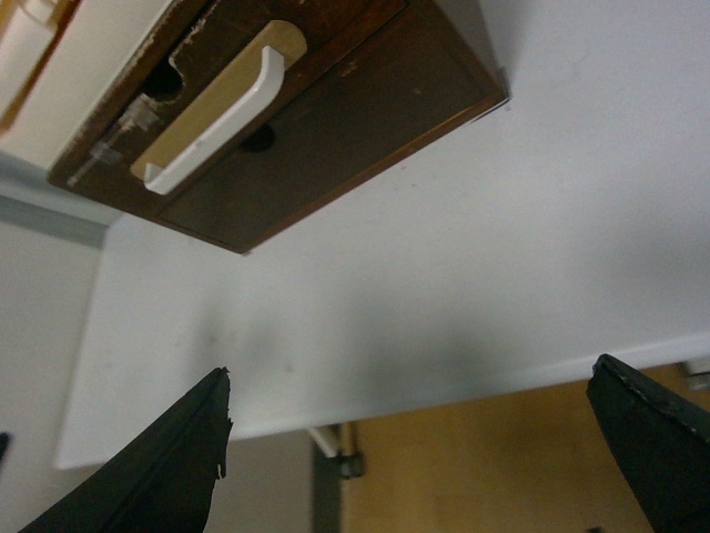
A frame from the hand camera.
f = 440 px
<question>Quick one: lateral offset from the jaws to the handle at (161, 180)? Use centimetres. Return JSON. Count left as positive.</question>
<answer>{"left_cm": 16.4}</answer>
<question>Measure the gap from the fingertips to the drawer at (388, 77). Use centimetres. Return JSON.</question>
<answer>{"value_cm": 26.6}</answer>
